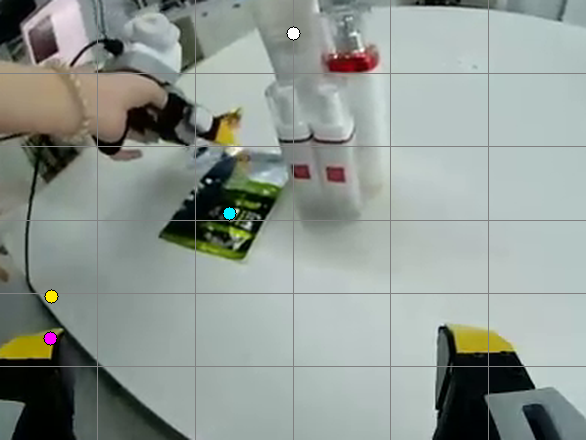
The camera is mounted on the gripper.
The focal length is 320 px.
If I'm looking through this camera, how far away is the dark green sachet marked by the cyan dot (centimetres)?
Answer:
About 31.7 cm
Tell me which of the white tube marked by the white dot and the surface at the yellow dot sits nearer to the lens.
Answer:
The white tube marked by the white dot
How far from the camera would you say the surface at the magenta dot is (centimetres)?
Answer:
About 8.0 cm
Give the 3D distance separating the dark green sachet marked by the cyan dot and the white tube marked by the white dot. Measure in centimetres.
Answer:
About 18.1 cm
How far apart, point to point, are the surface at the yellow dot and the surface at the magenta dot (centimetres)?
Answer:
About 28.9 cm
